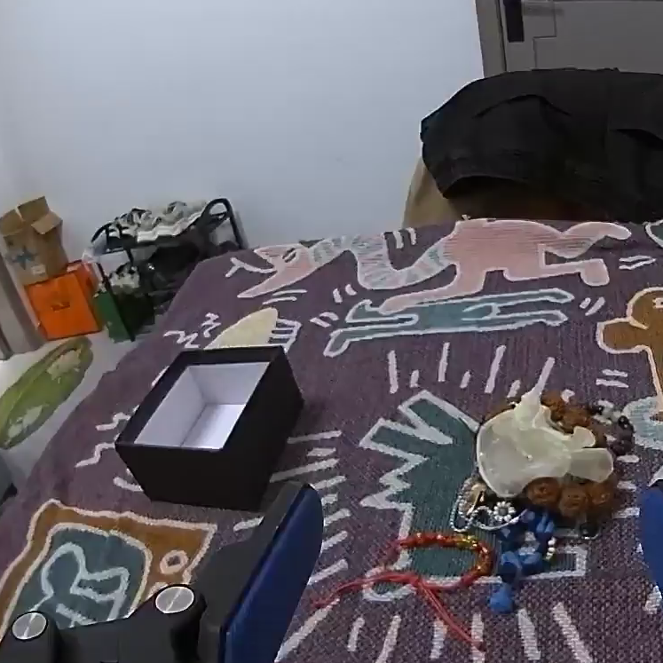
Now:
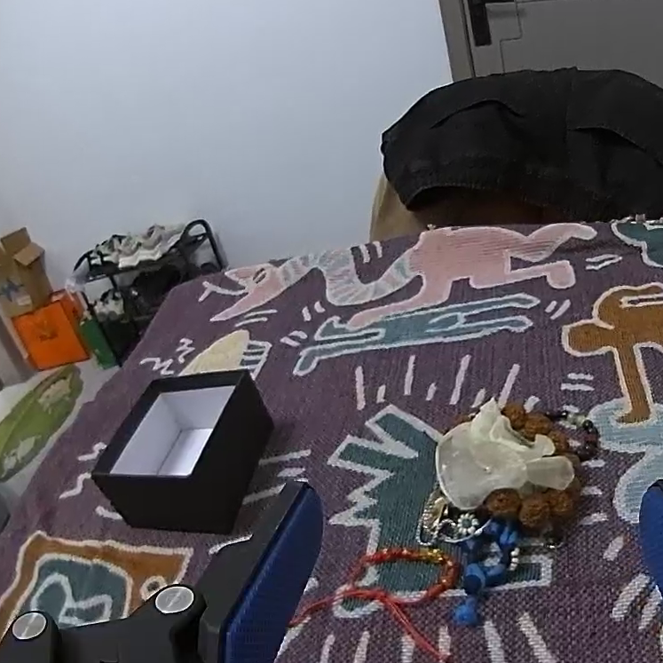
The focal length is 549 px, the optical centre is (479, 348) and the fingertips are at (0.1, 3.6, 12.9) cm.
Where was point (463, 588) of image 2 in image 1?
[498, 576]
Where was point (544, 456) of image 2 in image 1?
[585, 447]
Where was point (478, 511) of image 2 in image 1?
[516, 499]
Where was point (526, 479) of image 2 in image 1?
[567, 469]
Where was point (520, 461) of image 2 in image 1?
[565, 450]
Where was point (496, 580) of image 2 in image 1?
[532, 568]
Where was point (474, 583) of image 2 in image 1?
[509, 571]
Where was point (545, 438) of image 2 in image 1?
[585, 430]
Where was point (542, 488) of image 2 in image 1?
[580, 480]
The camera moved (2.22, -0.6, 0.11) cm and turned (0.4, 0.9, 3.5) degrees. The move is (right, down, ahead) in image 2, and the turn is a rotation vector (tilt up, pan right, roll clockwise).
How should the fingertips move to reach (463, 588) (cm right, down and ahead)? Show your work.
Same point in image 1: (498, 576)
Lens distortion: too large to triangulate
Depth ≈ 27.5 cm
Right of the camera ≈ -0.9 cm
Down from the camera ≈ 12.9 cm
Offset = (right, down, depth) − fingertips = (-0.9, 12.9, 27.5) − (0.1, 3.6, 12.9) = (-1.0, 9.3, 14.6) cm
Between the fingers? no
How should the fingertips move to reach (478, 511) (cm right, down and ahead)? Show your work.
Same point in image 1: (516, 499)
Lens distortion: small
Without the rotation = (516, 499) rotated by (-0.4, -0.9, -3.5) degrees = (517, 501)
Parallax in x = 517 − 478 = 39 px
Pixels from centre = 517 − 479 = 38 px
Depth = (focal length × move right − pixels from centre × move ahead) ÷ parallax = (549 × 2.22 − 38 × 0.11) ÷ 39 = (1218.78 − 4.18) ÷ 39 = 1214.6 ÷ 39 = 31.1 cm
Right of the camera ≈ -0.1 cm
Down from the camera ≈ 9.5 cm
Offset = (right, down, depth) − fingertips = (-0.1, 9.5, 31.1) − (0.1, 3.6, 12.9) = (-0.2, 5.9, 18.2) cm
Between the fingers? no
